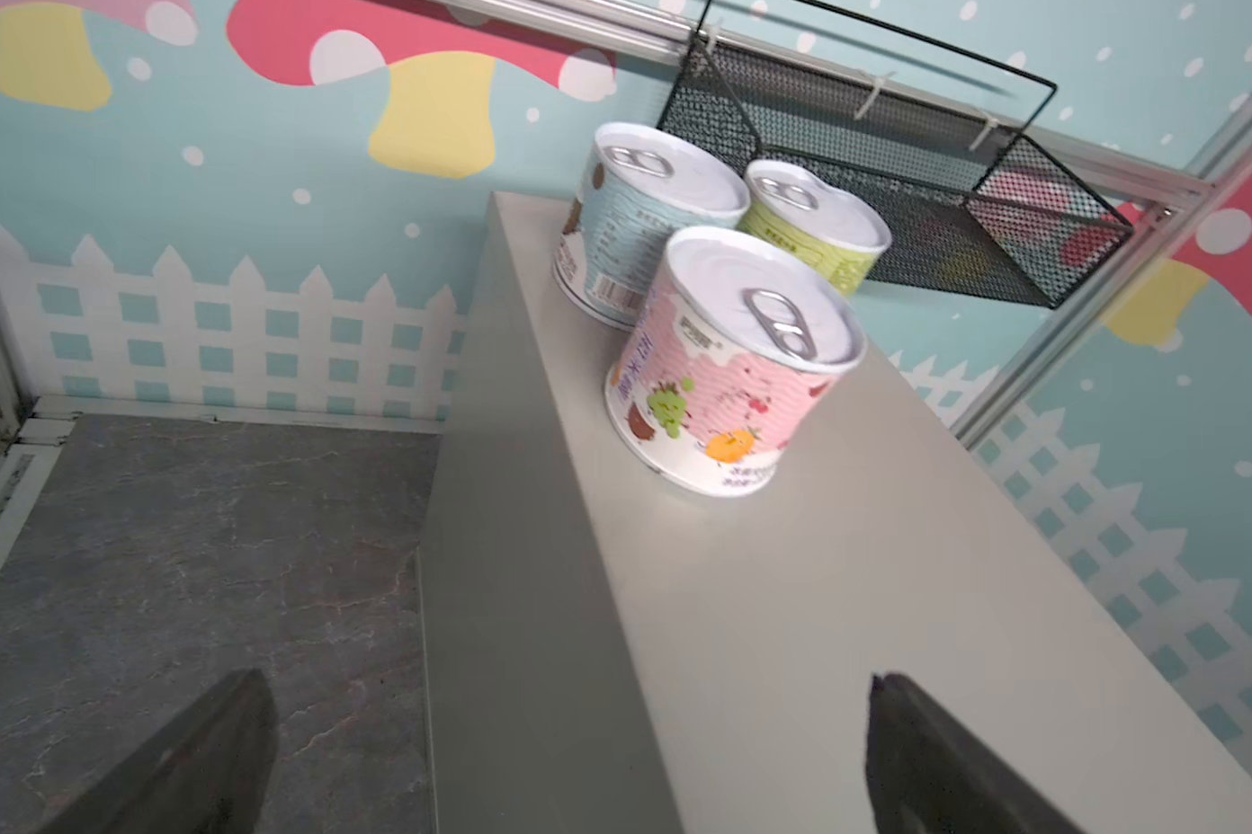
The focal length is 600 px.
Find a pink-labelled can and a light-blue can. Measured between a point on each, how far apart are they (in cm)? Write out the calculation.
Pink-labelled can: at (747, 333), depth: about 18.8 cm
Light-blue can: at (652, 188), depth: about 24.8 cm
Difference across the image: about 6.3 cm
Depth difference = 24.8 - 18.8 = 6.0 cm
Straight-line distance = sqrt(difference across the image^2 + depth difference^2) = sqrt(6.3^2 + 6.0^2) = 8.7 cm
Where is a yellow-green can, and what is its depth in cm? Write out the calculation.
Location: (808, 217)
Edges: (746, 181), (875, 261)
Apparent size = sqrt((875 - 746)^2 + (261 - 181)^2) = 152 px
Actual size: about 6.8 cm
Distance = focal length * actual size / apparent size = 600 * 6.8 / 152 = 26.8 cm
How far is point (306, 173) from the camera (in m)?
0.514
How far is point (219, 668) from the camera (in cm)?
44.8
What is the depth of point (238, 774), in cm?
8.7
